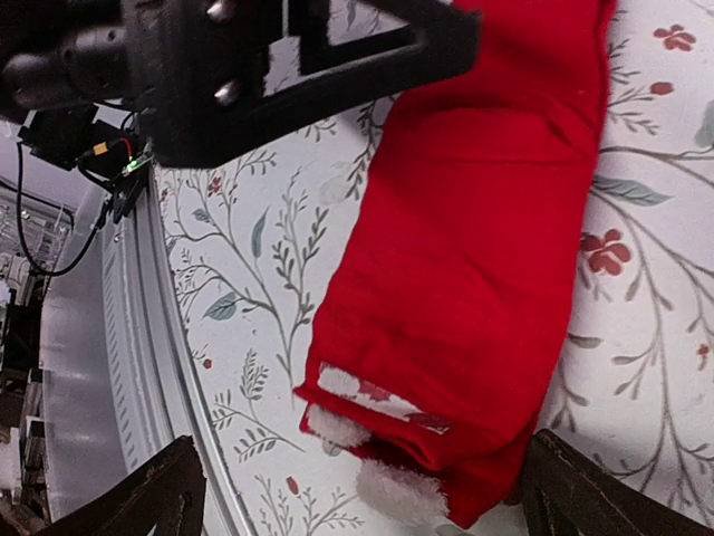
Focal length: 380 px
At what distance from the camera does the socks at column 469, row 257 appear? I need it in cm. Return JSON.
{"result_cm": 12.1}
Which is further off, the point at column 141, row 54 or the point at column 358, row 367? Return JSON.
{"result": "point at column 358, row 367"}
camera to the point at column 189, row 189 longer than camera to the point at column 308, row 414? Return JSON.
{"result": true}
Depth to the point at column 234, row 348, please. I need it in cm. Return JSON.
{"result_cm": 18.4}
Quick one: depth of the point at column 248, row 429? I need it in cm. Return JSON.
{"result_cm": 16.4}
